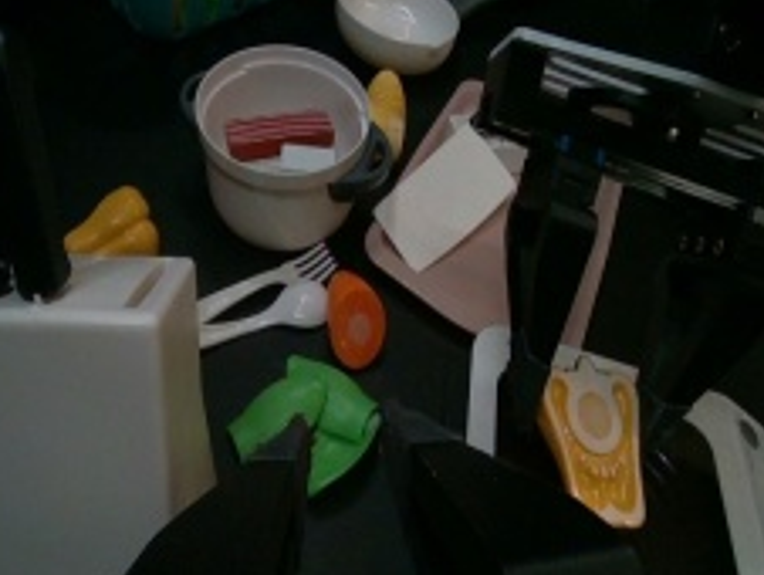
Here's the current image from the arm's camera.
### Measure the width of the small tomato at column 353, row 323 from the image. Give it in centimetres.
3.1 cm wide.

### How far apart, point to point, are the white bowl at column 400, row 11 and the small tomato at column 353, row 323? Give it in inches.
About 10.6 in.

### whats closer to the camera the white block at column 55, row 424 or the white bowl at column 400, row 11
The white block is the nearer one.

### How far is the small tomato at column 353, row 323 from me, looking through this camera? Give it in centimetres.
Around 28.4 cm.

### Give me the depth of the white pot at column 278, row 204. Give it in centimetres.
Roughly 29.8 cm from the viewpoint.

